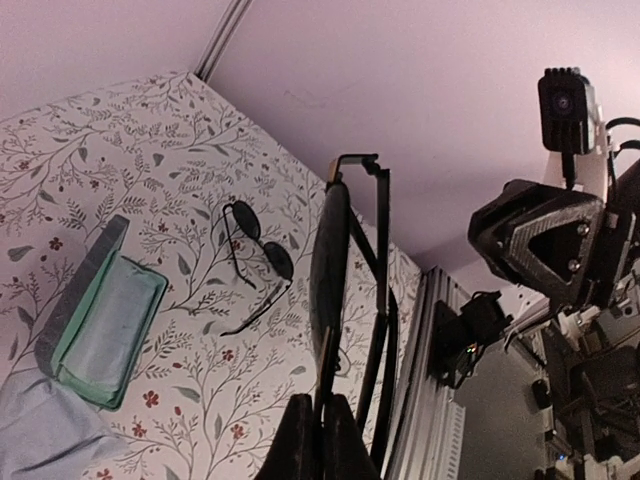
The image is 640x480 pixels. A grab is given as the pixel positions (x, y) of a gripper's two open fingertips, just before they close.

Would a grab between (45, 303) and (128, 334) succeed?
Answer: Yes

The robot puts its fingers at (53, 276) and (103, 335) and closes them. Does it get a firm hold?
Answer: Yes

